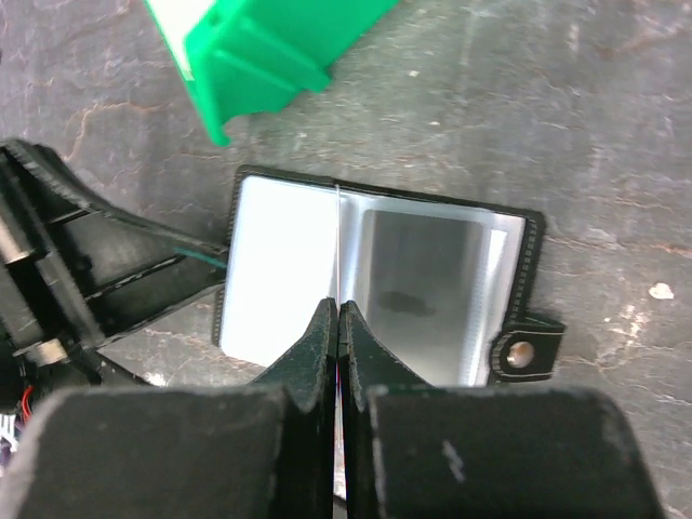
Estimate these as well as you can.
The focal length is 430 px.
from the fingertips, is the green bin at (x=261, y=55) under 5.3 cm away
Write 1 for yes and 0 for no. 0
